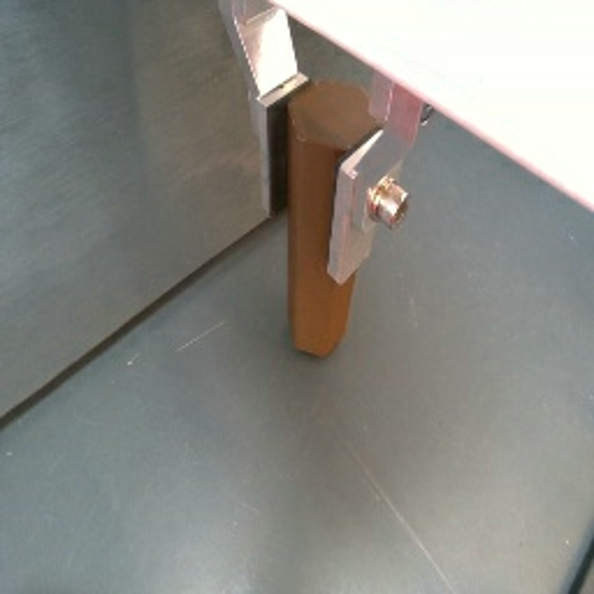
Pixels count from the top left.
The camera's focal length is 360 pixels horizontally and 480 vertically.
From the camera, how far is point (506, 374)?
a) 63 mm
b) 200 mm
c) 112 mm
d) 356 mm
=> b
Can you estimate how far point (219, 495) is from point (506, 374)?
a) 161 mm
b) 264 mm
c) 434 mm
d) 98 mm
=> a
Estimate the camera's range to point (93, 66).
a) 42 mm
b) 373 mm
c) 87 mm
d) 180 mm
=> d
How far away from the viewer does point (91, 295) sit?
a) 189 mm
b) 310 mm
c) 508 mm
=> a
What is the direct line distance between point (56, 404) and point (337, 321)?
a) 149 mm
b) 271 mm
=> a
